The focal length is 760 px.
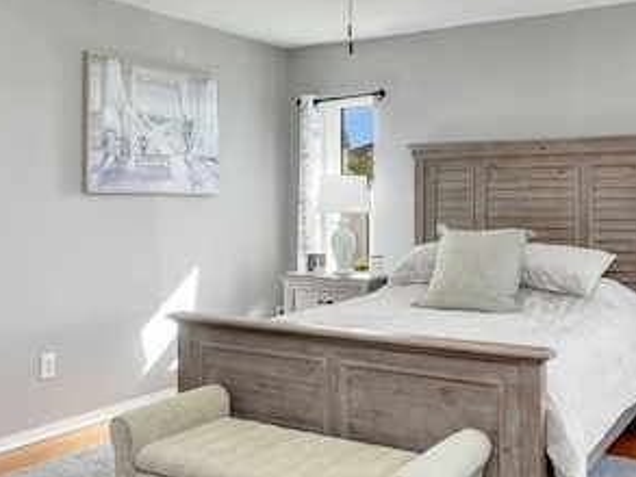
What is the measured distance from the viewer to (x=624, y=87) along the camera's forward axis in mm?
4446

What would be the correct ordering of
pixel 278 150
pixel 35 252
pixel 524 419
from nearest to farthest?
pixel 524 419
pixel 35 252
pixel 278 150

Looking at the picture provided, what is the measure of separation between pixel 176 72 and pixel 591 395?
10.5 feet

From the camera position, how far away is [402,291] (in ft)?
14.4

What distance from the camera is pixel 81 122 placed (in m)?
4.34

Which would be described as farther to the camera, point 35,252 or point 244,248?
point 244,248

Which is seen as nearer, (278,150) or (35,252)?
(35,252)

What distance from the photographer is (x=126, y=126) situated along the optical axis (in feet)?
15.0

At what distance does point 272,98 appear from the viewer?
18.9 feet

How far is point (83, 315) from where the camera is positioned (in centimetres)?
441

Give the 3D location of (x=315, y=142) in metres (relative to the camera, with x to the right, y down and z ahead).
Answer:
(-0.01, -0.73, 5.66)

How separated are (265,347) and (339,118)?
2.98 metres

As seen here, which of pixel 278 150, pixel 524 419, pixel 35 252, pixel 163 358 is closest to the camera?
pixel 524 419

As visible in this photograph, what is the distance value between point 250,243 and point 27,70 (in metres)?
2.09

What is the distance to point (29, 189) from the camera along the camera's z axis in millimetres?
4095

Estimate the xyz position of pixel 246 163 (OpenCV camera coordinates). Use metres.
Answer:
(-0.51, -0.55, 5.54)

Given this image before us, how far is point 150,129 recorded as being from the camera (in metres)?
4.72

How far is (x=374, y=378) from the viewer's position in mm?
2848

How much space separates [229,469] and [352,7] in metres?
3.01

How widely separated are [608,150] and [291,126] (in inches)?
97.4

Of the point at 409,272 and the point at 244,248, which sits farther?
the point at 244,248

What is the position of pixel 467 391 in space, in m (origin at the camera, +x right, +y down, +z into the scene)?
(0.52, 0.53, 2.63)

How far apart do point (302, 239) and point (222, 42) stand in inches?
60.5
